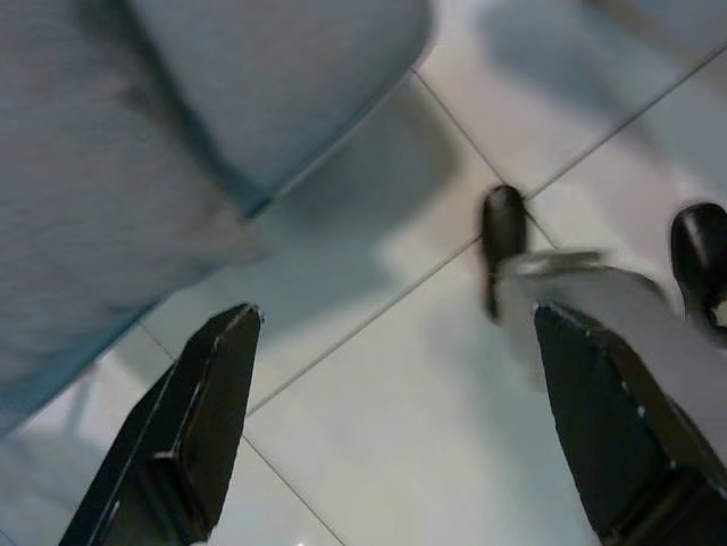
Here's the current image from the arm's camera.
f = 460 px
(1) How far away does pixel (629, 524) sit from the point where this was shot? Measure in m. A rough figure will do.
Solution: 0.07 metres
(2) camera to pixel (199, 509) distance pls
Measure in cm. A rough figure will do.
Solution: 7 centimetres
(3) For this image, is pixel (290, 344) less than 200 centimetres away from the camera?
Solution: yes
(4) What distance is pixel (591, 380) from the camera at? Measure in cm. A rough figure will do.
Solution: 9 centimetres
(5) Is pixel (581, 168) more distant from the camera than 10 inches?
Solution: yes
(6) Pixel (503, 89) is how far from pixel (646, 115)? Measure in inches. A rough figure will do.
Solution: 7 inches
